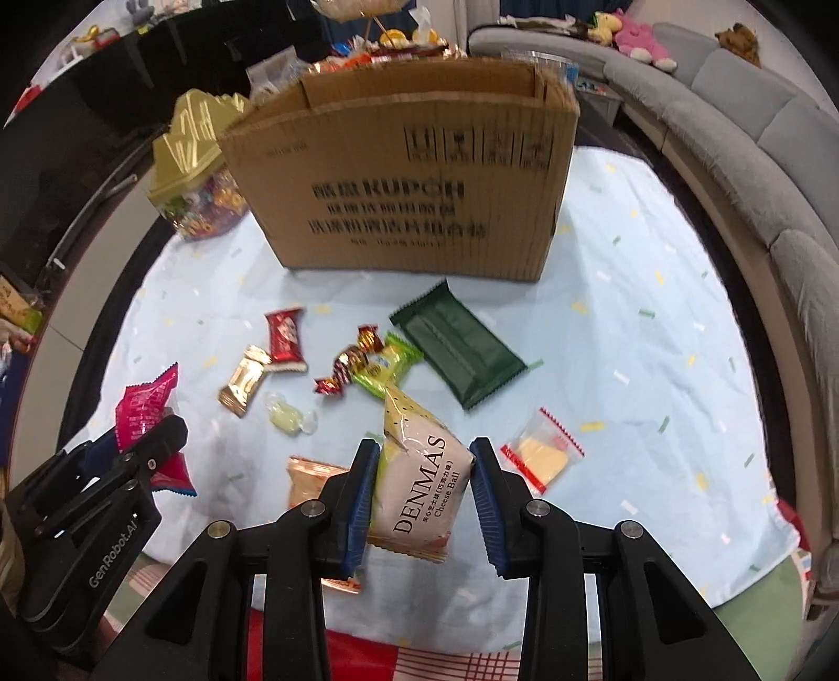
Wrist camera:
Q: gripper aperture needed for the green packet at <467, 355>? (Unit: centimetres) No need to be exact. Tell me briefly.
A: Measured across, the green packet at <467, 355> comes to 5 centimetres.
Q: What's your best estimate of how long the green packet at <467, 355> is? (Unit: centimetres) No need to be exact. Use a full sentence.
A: Along its longest axis, the green packet at <467, 355> measures 9 centimetres.
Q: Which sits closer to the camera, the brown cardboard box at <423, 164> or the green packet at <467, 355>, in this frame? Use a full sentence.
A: Between the green packet at <467, 355> and the brown cardboard box at <423, 164>, the nearer to the camera turns out to be the brown cardboard box.
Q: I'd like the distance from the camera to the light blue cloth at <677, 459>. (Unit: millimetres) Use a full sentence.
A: The z-distance from the camera to the light blue cloth at <677, 459> is 171 millimetres.
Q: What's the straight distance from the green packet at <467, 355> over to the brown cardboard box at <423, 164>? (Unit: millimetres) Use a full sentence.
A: The green packet at <467, 355> and the brown cardboard box at <423, 164> are 127 millimetres apart.
